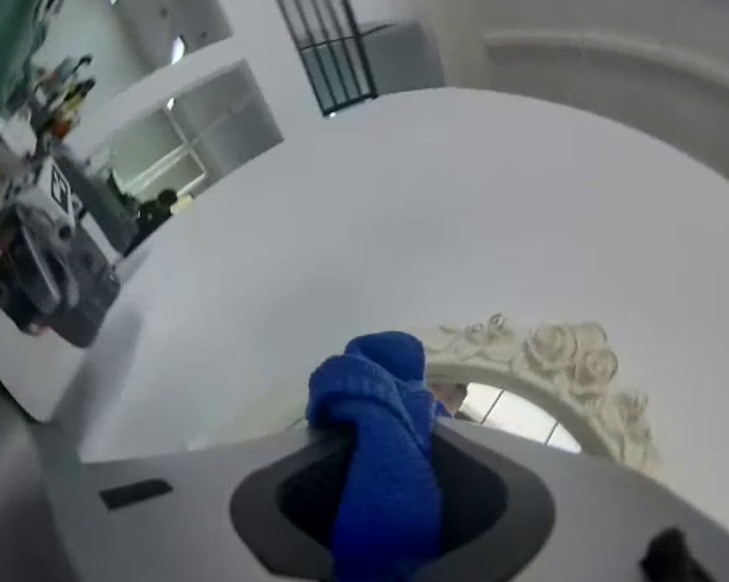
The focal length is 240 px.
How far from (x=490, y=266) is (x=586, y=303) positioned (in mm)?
158

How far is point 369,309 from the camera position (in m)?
0.384

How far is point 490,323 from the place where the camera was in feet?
0.798

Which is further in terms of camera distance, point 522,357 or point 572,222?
point 572,222

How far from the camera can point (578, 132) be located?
573mm

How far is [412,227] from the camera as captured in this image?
0.478 metres

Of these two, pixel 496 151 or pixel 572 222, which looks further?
pixel 496 151

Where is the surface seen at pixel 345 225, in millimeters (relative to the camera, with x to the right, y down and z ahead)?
(-47, -153, 563)

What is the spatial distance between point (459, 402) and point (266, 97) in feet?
8.508

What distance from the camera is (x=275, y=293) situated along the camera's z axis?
0.488 metres

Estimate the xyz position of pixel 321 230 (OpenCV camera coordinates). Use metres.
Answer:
(-0.107, -0.147, 0.587)

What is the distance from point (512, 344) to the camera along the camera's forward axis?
0.220 m

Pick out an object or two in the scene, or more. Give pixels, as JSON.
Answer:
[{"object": "cloth", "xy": [380, 467]}]

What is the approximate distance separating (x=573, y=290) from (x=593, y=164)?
473 mm

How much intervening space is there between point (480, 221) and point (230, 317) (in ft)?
1.795

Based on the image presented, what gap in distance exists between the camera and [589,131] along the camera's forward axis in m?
0.567

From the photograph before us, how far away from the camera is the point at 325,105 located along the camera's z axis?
7.504 feet

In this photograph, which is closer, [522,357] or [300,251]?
[522,357]
